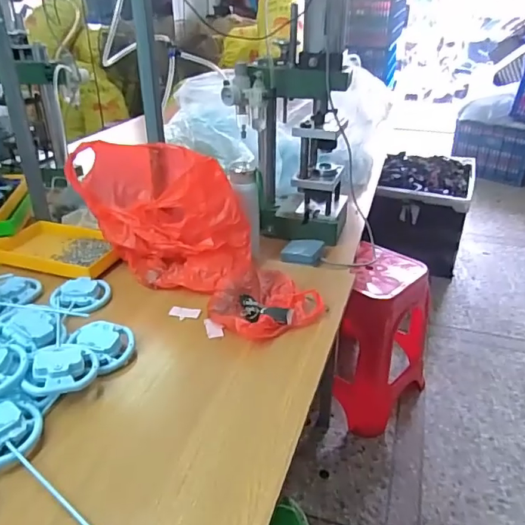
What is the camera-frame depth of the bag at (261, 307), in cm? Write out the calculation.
Opposite edges: (208, 306), (325, 306)
Real size across the view ~ 20.5 cm
Size in the image = 325 - 208 = 117 px
Focal length ~ 470 px
Depth = focal length * real size / size in the image = 470 * 20.5 / 117 = 82.4 cm
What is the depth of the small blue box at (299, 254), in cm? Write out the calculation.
Opposite edges: (281, 250), (323, 255)
Real size across the view ~ 9.1 cm
Size in the image = sqrt((323 - 281)**2 + (255 - 250)**2) = 42 px
Depth = focal length * real size / size in the image = 470 * 9.1 / 42 = 101.8 cm
